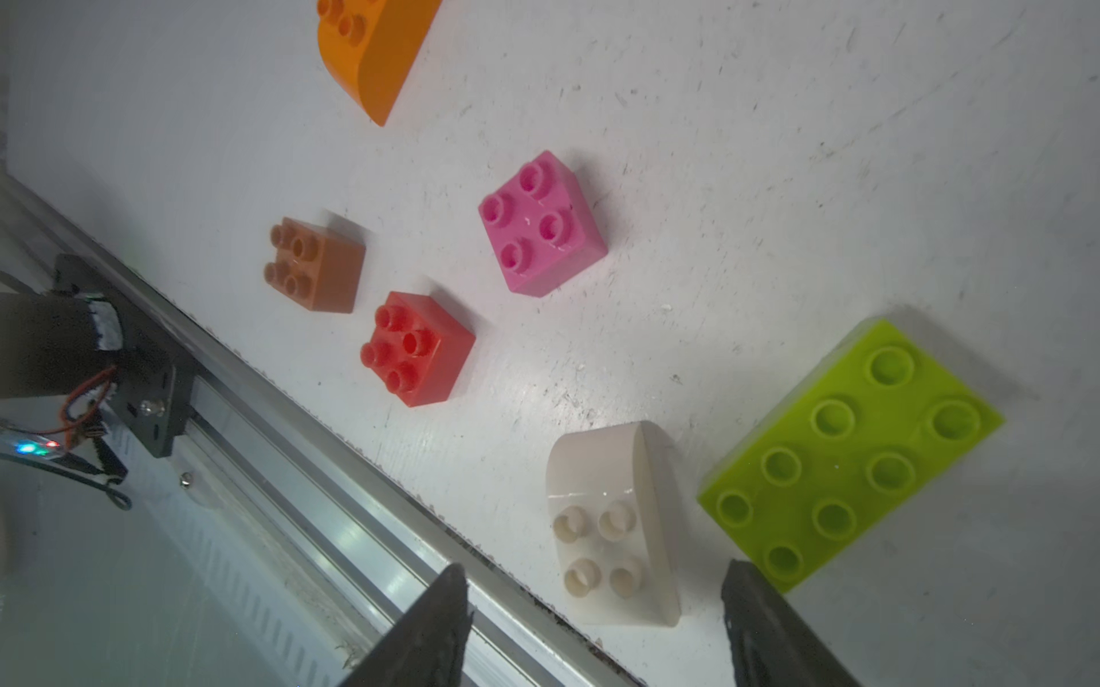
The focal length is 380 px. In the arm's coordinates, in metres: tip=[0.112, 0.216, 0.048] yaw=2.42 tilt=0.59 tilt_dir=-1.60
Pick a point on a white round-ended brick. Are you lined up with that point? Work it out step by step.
White round-ended brick: pixel (608, 522)
Going straight down, the gripper lands at: (611, 536)
Gap right in the image ≈ 0.000 m
Gap up in the image ≈ 0.004 m
Image right, in the arm's axes = (cos(yaw), sin(yaw)) = (cos(2.42), sin(2.42)) = (-0.751, 0.661)
Image up, in the arm's axes = (-sin(yaw), cos(yaw)) = (-0.661, -0.751)
Move = gap right · image right + gap up · image up = 0.000 · (-0.751, 0.661) + 0.004 · (-0.661, -0.751) = (-0.003, -0.003) m
New position = tip + move = (0.112, 0.216) + (-0.003, -0.003) = (0.109, 0.213) m
Length of the move = √((-0.003)² + (-0.003)²) = 0.004 m
Lined up (within 0.02 m)? 0.004 < 0.02, so yes
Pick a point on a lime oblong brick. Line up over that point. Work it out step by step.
Lime oblong brick: pixel (852, 453)
Going straight down, the gripper lands at: (611, 536)
Gap right in the image ≈ 0.058 m
Gap up in the image ≈ 0.030 m
Image right, in the arm's axes = (cos(yaw), sin(yaw)) = (cos(2.42), sin(2.42)) = (-0.751, 0.661)
Image up, in the arm's axes = (-sin(yaw), cos(yaw)) = (-0.661, -0.751)
Move = gap right · image right + gap up · image up = 0.058 · (-0.751, 0.661) + 0.030 · (-0.661, -0.751) = (-0.063, 0.016) m
New position = tip + move = (0.112, 0.216) + (-0.063, 0.016) = (0.049, 0.232) m
Length of the move = √((-0.063)² + 0.016²) = 0.065 m
Lined up before the move (within 0.02 m)? 0.065 ≥ 0.02, so no
